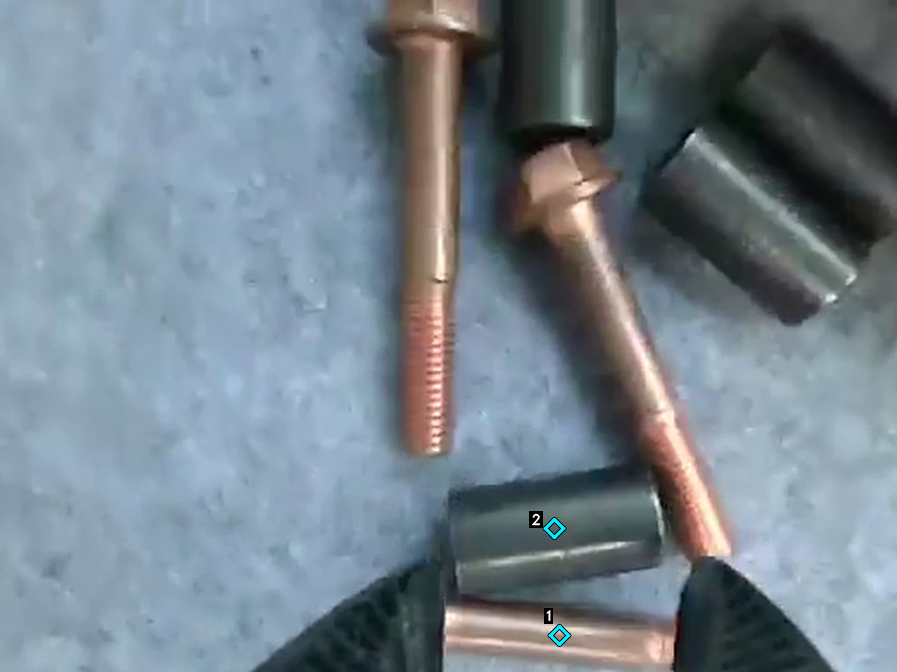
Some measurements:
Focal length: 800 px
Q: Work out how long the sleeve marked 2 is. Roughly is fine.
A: 4 cm.
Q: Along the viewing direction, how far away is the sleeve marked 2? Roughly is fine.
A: 13 cm.
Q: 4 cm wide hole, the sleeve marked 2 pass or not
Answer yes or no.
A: Yes.
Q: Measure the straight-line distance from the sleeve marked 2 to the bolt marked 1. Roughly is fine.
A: 2 cm.
